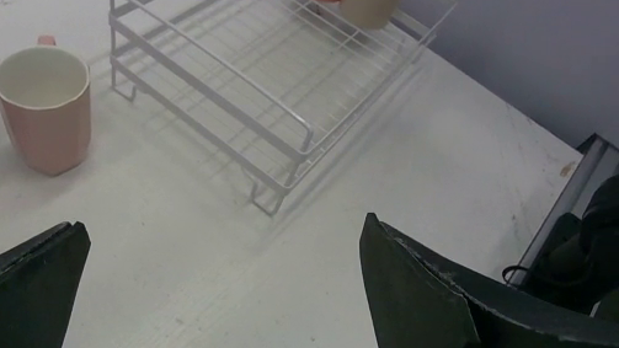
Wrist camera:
open gripper how much for the pink mug seen at (41,81), in inches?
Answer: 3.1
Which is nearer to the camera, would you say: the dish rack or the pink mug seen at (41,81)?
Answer: pink mug
From the image, estimate how long the pink mug seen at (41,81) really is. (in inches)
Answer: 4.7
